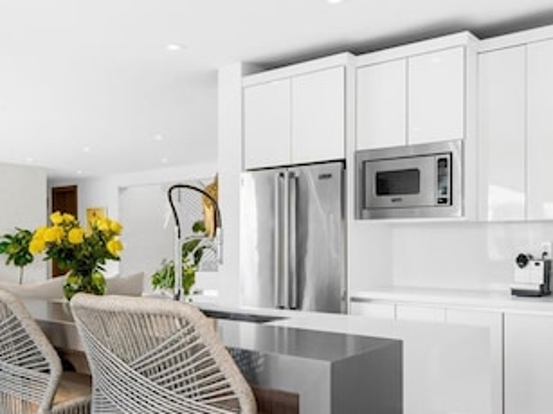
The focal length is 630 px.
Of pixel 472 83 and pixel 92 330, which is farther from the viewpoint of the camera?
pixel 472 83

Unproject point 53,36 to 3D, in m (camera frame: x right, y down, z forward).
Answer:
(-1.37, -1.04, 4.02)

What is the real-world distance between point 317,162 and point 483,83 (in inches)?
43.5

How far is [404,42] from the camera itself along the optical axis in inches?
158

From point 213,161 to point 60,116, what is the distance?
3464 mm

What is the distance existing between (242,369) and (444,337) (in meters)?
0.68

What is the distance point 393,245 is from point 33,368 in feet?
9.87

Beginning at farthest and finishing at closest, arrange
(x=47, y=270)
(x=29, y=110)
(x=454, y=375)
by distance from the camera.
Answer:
(x=47, y=270)
(x=29, y=110)
(x=454, y=375)

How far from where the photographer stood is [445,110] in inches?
143

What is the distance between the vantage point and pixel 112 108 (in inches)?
240

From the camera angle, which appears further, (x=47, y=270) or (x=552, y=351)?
(x=47, y=270)

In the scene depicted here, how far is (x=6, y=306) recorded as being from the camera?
5.62ft

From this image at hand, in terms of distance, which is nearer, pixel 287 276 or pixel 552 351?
pixel 552 351

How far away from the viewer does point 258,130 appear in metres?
4.37

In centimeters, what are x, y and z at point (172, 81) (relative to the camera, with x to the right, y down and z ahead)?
(-82, -98, 514)

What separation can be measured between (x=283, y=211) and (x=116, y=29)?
149cm

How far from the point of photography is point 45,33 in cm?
395

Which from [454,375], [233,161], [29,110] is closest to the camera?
[454,375]

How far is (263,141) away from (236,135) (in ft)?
0.82

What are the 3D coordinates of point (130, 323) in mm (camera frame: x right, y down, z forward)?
(-298, 240, 1300)

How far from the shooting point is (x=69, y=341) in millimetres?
1893

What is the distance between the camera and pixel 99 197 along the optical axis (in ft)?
38.1

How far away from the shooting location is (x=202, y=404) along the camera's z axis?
127 cm
